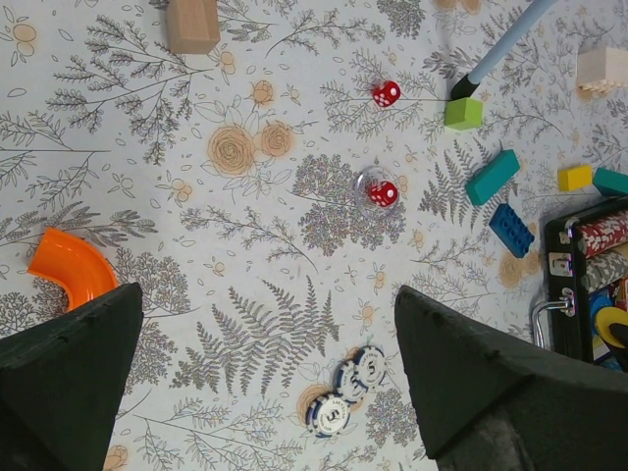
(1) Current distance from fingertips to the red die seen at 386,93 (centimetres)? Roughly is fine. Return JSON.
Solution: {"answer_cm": 30}
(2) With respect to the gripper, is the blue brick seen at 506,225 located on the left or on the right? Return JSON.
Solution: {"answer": "right"}
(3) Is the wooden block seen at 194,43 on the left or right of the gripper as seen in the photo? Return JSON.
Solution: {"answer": "left"}
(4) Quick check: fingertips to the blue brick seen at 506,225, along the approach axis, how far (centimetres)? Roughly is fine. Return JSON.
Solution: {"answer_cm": 23}
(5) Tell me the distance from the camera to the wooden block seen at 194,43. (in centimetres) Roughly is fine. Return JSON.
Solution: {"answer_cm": 30}
